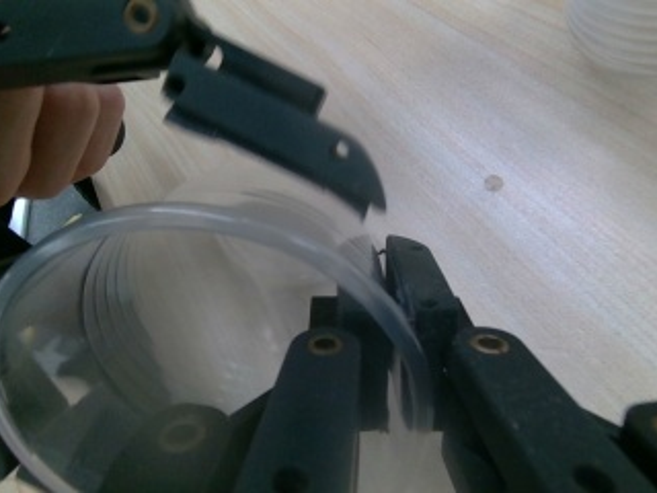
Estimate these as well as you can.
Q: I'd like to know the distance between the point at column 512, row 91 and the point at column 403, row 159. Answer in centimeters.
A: Around 4.6cm.
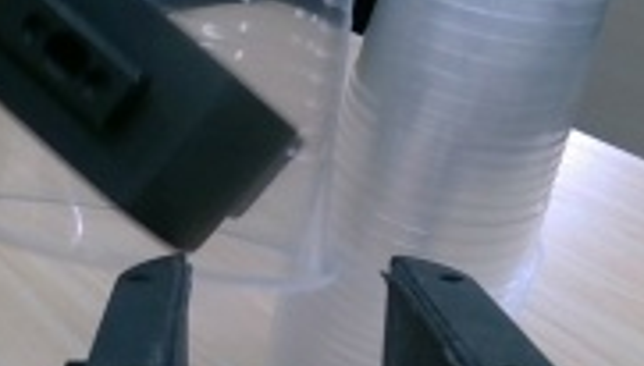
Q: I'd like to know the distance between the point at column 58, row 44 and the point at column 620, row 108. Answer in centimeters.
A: Around 161.3cm.
